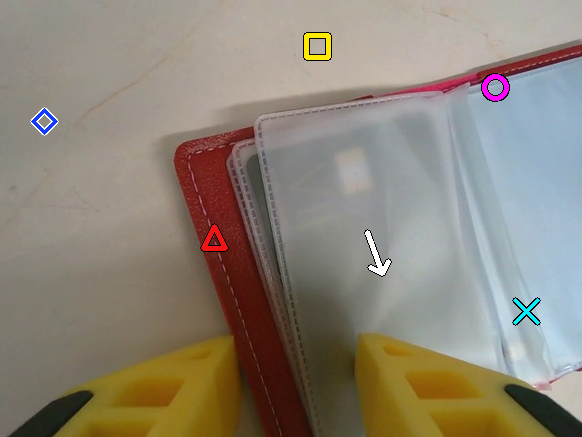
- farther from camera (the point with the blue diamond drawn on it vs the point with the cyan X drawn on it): The point with the cyan X drawn on it
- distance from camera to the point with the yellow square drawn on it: 4.1 inches
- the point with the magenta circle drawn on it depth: 4.6 inches
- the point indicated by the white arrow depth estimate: 3.9 inches
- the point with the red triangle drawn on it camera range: 3.6 inches
